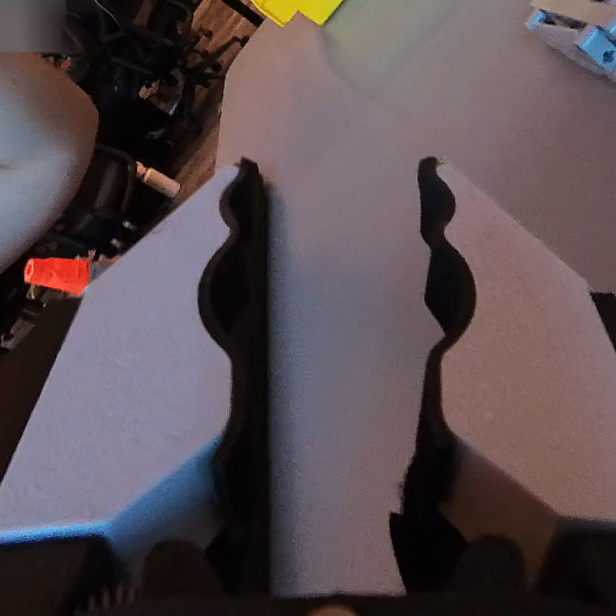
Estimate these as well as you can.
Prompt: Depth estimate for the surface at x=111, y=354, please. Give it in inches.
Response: The surface at x=111, y=354 is at a depth of 3.4 in.

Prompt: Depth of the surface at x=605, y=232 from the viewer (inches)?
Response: From where the picture was taken, the surface at x=605, y=232 is about 7.2 in away.

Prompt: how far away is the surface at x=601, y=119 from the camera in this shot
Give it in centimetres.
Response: The distance between the lens and the surface at x=601, y=119 is 20.1 cm.

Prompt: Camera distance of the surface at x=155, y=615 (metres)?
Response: The surface at x=155, y=615 has a depth from the camera of 0.058 m.

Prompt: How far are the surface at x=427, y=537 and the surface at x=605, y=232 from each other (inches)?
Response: distance from the surface at x=427, y=537 to the surface at x=605, y=232 is roughly 4.3 in

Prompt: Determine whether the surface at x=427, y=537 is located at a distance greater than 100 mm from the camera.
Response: Yes.

